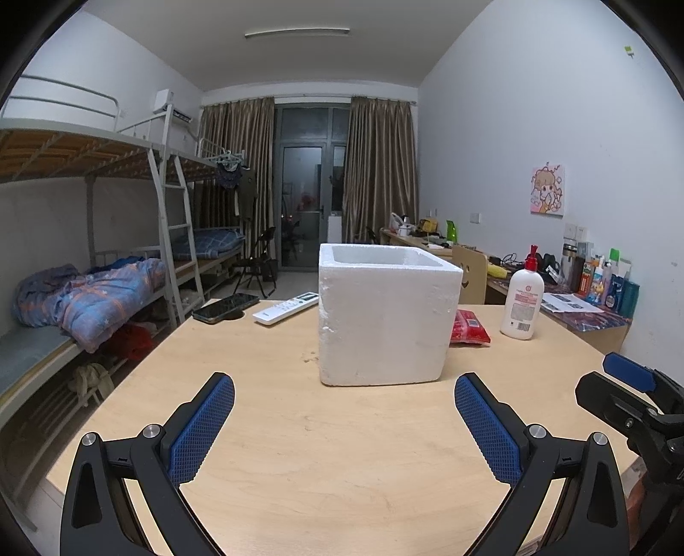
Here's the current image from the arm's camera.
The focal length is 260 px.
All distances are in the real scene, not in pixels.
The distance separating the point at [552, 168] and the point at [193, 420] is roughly 174.9 centimetres.
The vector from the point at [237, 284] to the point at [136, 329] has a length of 163.0 centimetres.
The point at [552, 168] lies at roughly 101.3 centimetres from the camera.
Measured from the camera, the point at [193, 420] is 7.1 centimetres away.
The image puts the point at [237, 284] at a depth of 294.3 centimetres.
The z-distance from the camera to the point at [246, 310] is 56.7 centimetres.
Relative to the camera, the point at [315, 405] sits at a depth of 29.7 centimetres.
